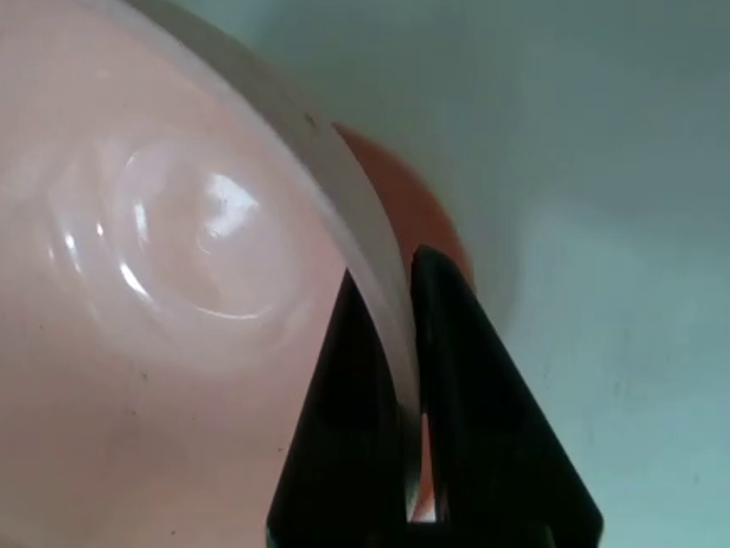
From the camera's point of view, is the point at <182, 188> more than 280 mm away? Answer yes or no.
No
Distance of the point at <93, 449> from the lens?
Approx. 158 mm
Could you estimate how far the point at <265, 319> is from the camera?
Approx. 154 mm
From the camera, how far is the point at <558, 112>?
Approx. 158 mm
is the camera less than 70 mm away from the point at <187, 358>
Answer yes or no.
No
